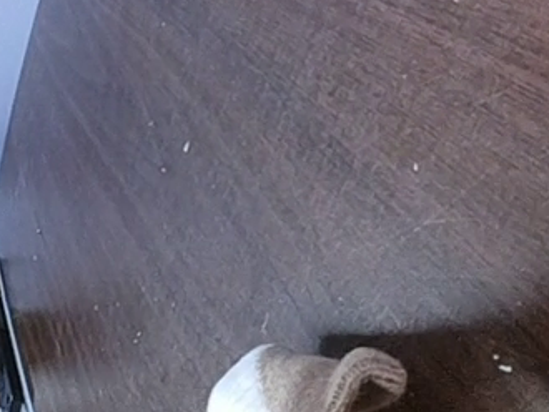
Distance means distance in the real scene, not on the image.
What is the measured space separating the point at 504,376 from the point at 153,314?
0.558 ft

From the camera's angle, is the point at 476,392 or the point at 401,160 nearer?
the point at 476,392

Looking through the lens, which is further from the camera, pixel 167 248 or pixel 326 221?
pixel 167 248

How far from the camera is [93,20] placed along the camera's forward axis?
1.147 feet

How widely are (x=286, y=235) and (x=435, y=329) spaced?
63mm

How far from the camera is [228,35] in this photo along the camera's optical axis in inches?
8.46

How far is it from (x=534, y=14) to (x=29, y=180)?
0.432m

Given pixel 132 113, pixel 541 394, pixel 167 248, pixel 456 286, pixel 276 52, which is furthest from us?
pixel 132 113

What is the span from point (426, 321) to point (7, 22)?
57.4 centimetres

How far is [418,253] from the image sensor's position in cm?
13.9

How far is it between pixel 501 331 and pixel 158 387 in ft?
0.553

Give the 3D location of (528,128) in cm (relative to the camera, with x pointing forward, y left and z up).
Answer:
(11.6, -5.7, 1.6)

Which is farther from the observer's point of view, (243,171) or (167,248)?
(167,248)

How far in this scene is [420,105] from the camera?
0.141 metres

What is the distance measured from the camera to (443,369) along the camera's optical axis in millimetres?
130

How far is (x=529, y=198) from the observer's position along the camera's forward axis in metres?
0.115

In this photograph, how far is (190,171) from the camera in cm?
23.1

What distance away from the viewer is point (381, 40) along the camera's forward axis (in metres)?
0.152

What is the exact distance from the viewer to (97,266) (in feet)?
1.011

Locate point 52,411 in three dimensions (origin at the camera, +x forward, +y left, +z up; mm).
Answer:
(368, 156, -152)

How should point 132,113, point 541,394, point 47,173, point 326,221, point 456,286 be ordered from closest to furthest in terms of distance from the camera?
point 541,394, point 456,286, point 326,221, point 132,113, point 47,173

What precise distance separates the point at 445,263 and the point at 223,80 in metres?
0.120

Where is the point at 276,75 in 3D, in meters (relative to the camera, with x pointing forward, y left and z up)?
(0.189, -0.001, 0.044)
